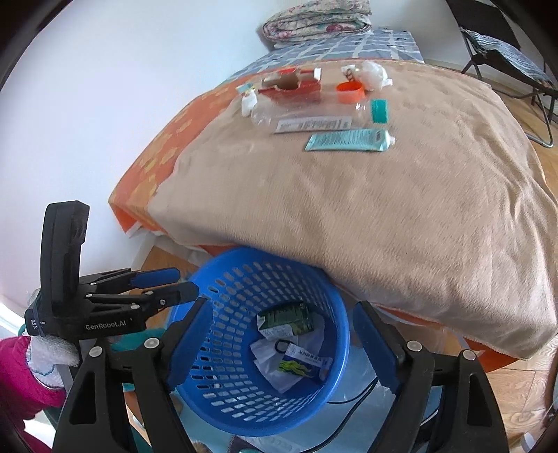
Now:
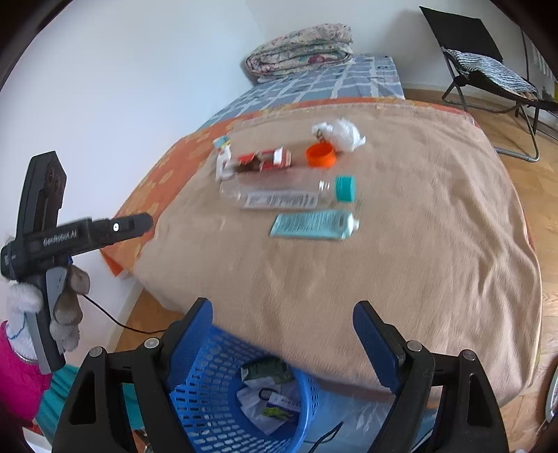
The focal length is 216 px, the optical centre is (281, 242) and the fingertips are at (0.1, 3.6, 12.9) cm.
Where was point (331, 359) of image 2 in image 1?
[380, 264]
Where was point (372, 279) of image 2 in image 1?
[414, 189]
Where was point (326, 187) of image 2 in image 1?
[362, 108]
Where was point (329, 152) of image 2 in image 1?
[358, 88]
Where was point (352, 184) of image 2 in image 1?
[386, 108]
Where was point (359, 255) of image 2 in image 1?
[398, 167]
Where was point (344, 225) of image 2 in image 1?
[381, 139]
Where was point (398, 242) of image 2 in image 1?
[433, 161]
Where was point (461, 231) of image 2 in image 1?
[488, 161]
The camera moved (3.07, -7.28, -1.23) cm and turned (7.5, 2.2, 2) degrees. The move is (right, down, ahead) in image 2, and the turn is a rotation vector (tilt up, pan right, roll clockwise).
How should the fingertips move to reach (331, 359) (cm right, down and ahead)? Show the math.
In image 1: (380, 264)
Lens distortion: too large to triangulate
Depth: about 17.7 cm
Right of the camera: about 4.7 cm
Down from the camera: about 11.0 cm
From the fingertips = (right, down, depth) - fingertips = (4.7, 11.0, 17.7) - (0.1, 3.6, 12.9) = (4.6, 7.4, 4.8) cm
Would closing now pinch that exact spot? no
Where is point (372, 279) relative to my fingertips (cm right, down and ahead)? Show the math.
In image 1: (414, 189)
Lens distortion: too large to triangulate
Depth: about 20.2 cm
Right of the camera: about 9.3 cm
Down from the camera: about 3.8 cm
From the fingertips = (right, down, depth) - fingertips = (9.3, 3.8, 20.2) - (0.1, 3.6, 12.9) = (9.2, 0.2, 7.3) cm
Would closing now pinch that exact spot? no
